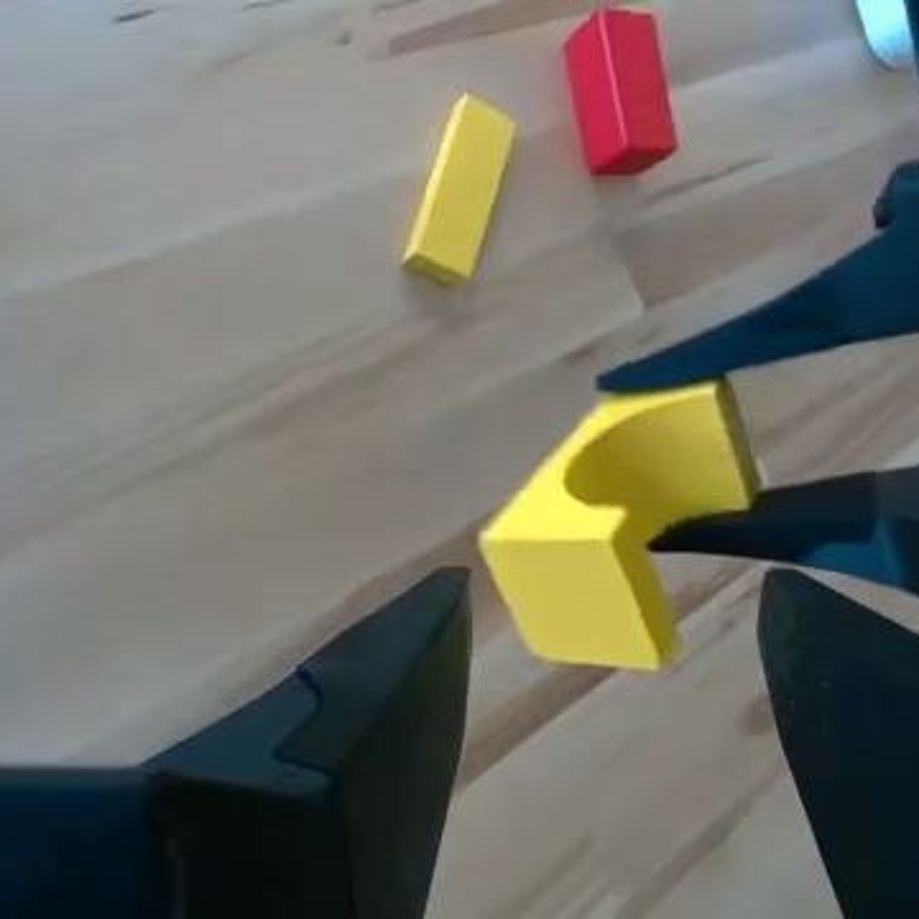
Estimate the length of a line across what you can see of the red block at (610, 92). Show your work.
Real size ≈ 4.1 cm
Opposite edges: (572, 99), (665, 83)
Apparent size = √((665 − 572)² + (99 − 83)²) = 94 px
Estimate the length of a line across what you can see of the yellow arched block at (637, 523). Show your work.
Real size ≈ 7.0 cm
Opposite edges: (529, 647), (736, 411)
Apparent size = √((736 − 529)² + (647 − 411)²) = 314 px
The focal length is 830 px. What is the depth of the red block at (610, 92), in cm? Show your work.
Distance from the camera = focal length × real size / apparent size = 830 × 4.1 / 94 = 36.2 cm
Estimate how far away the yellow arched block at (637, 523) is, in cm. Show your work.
Distance from the camera = focal length × real size / apparent size = 830 × 7.0 / 314 = 18.5 cm
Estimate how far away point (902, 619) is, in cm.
45.9
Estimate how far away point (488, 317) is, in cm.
34.1
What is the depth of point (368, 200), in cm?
31.8
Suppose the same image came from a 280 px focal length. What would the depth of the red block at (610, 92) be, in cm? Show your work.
Distance from the camera = focal length × real size / apparent size = 280 × 4.1 / 94 = 12.2 cm
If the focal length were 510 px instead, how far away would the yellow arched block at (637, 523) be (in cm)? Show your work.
Distance from the camera = focal length × real size / apparent size = 510 × 7.0 / 314 = 11.4 cm
